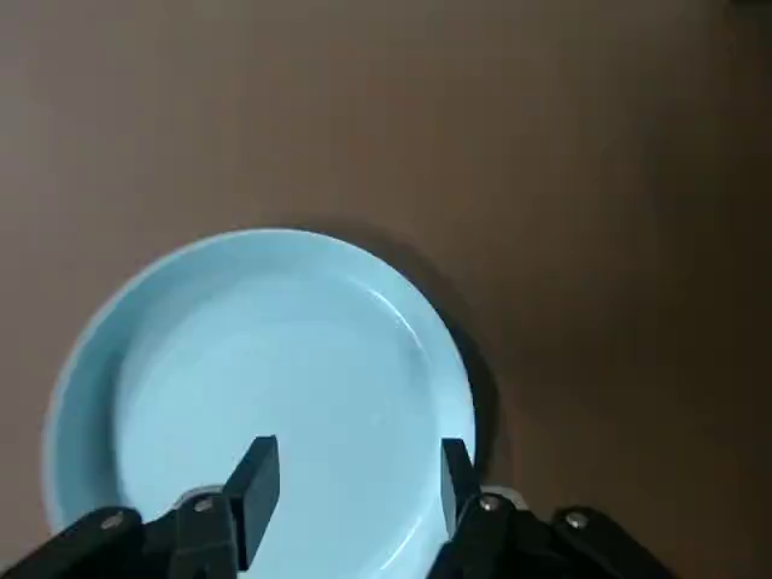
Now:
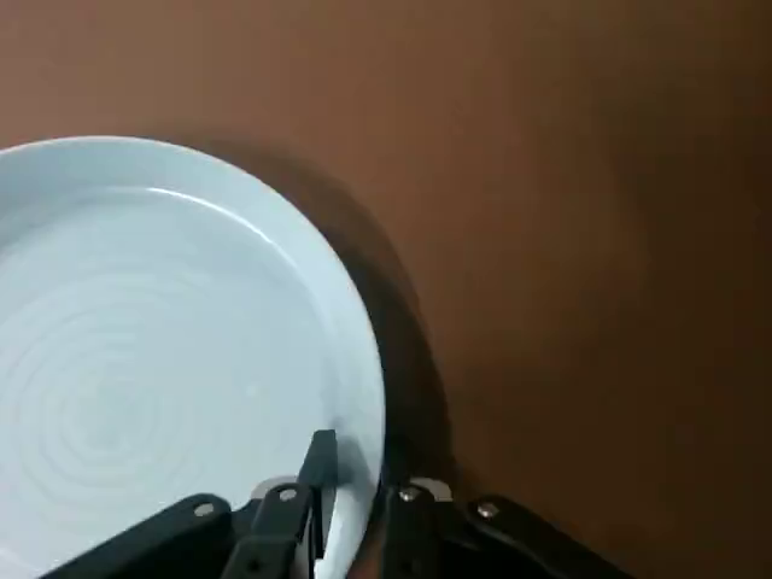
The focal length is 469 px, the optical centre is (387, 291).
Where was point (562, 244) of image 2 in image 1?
[595, 316]
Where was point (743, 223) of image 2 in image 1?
[729, 307]
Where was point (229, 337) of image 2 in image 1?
[354, 373]
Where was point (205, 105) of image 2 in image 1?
[337, 197]
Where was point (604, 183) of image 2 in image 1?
[628, 272]
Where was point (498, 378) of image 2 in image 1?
[545, 413]
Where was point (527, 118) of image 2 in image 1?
[573, 219]
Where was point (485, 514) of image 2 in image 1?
on the gripper
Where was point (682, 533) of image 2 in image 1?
[672, 535]
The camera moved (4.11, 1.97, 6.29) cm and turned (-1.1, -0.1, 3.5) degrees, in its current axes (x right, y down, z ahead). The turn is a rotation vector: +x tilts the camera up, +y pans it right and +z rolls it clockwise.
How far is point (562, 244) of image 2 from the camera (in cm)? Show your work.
In image 1: (595, 316)
Lens distortion: small
Without the rotation = (595, 316) rotated by (1.1, 0.1, -3.5) degrees = (597, 294)
Parallax in y = 294 − 244 = 50 px
Pixels from centre = 294 − 291 = 3 px
Depth = (focal length × move down − pixels from centre × move ahead) / parallax = (469 × 1.97 − 3 × 6.29) / 50 = (923.93 − 18.87) / 50 = 905.06 / 50 = 18.1 cm
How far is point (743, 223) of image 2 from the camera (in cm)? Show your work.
In image 1: (729, 307)
Lens distortion: small
Without the rotation = (729, 307) rotated by (1.1, 0.1, -3.5) degrees = (730, 277)
Parallax in y = 277 − 223 = 54 px
Pixels from centre = 277 − 291 = -14 px
Depth = (focal length × move down − pixels from centre × move ahead) / parallax = (469 × 1.97 − (-14) × 6.29) / 54 = (923.93 − (-88.06)) / 54 = 1011.99 / 54 = 18.7 cm
